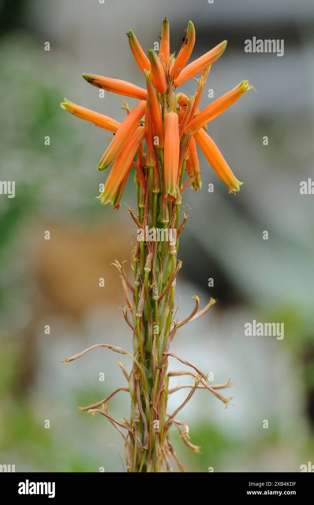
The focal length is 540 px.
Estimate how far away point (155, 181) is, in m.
0.23
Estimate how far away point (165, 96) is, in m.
0.23
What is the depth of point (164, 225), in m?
0.23
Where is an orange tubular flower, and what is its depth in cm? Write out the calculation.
Pixel: (172, 153)
Edge pixels: (172, 112), (172, 196)
Size in the image = 196 - 112 = 84 px
Actual size ≈ 3.4 cm
Depth = focal length · actual size / size in the image = 540 · 3.4 / 84 = 21.9 cm
